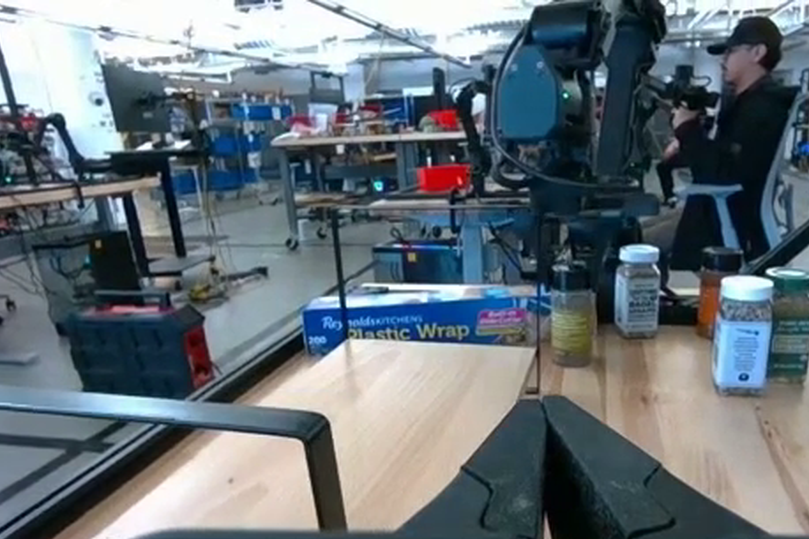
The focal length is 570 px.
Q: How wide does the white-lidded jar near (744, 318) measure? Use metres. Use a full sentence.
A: The white-lidded jar near (744, 318) has a width of 0.049 metres.
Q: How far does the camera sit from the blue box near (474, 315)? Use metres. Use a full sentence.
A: Looking through the camera, the blue box near (474, 315) is about 0.680 metres away.
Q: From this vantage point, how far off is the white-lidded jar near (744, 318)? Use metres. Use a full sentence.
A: The scene depth at the white-lidded jar near (744, 318) is 0.515 metres.
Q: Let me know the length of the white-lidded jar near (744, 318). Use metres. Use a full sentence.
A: From one end to the other, the white-lidded jar near (744, 318) is roughly 0.111 metres.
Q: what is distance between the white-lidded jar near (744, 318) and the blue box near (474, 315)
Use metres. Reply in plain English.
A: Straight-line distance, the white-lidded jar near (744, 318) to the blue box near (474, 315): 0.299 metres.
